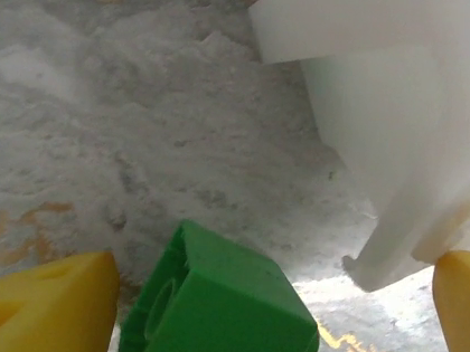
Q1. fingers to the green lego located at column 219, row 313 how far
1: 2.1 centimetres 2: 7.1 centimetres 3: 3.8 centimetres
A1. 1

